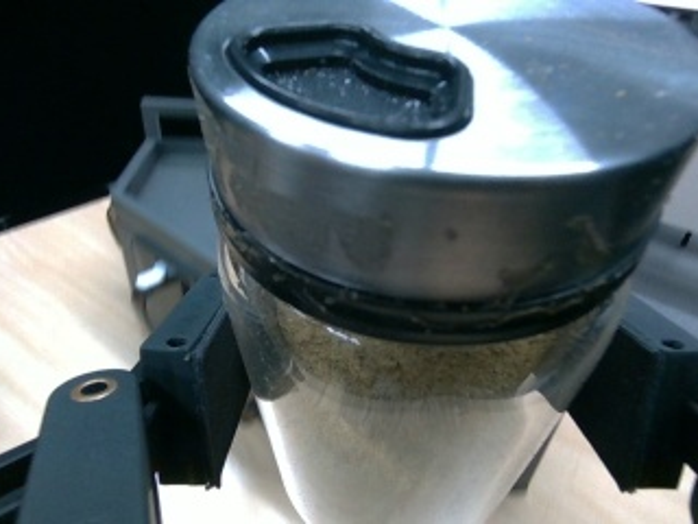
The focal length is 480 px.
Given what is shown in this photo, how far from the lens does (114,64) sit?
47.45 inches

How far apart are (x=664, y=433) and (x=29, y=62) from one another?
136.7 cm

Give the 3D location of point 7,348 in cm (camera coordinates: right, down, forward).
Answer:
(-28.3, 7.2, 39.5)

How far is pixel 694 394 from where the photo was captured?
7.2 centimetres

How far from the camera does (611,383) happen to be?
0.259ft

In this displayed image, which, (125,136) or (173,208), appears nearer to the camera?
(173,208)

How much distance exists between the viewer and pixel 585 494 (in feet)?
1.037

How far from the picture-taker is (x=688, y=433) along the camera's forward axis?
7.2 centimetres

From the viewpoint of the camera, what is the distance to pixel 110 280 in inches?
18.94

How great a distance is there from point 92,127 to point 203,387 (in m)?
1.380

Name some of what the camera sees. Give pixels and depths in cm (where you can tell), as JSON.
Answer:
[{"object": "jar", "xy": [408, 361]}, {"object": "tray", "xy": [158, 175], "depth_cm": 43.1}]

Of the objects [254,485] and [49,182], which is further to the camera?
[49,182]

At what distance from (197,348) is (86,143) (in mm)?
1384

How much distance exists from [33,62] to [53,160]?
235mm

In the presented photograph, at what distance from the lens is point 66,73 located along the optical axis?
45.03 inches

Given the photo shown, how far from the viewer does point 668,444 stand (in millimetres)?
74

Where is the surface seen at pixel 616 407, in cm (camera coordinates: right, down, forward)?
(4.5, 2.4, 7.8)

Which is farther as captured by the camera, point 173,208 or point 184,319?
point 173,208
